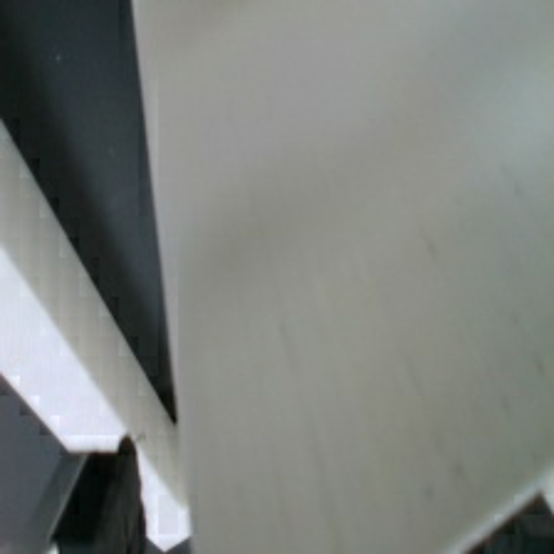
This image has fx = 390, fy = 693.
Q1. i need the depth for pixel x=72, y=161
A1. about 0.138 meters

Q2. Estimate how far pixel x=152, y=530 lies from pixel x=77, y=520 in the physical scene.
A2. about 0.146 meters

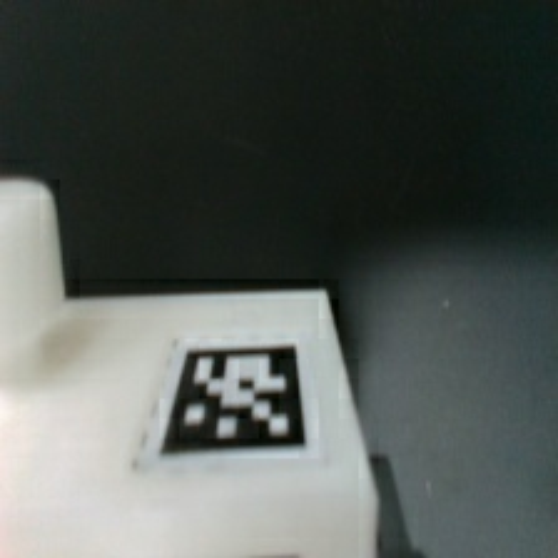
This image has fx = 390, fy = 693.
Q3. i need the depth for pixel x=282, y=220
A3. about 0.085 meters

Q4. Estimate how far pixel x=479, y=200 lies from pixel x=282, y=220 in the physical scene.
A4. about 0.042 meters

